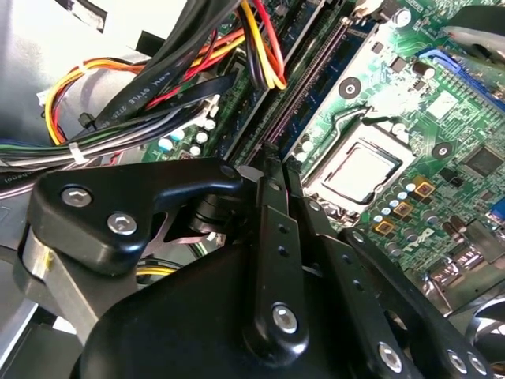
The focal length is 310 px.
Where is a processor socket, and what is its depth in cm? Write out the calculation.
Location: (365, 162)
Endpoints: (329, 201), (390, 134)
Size in pixels = sqrt((390 - 329)^2 + (201 - 134)^2) = 91 px
True size ≈ 5.4 cm
Depth = focal length * true size / size in pixels = 310 * 5.4 / 91 = 18.4 cm
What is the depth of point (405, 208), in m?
0.208
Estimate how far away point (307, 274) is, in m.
0.091
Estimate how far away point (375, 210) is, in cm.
20.8
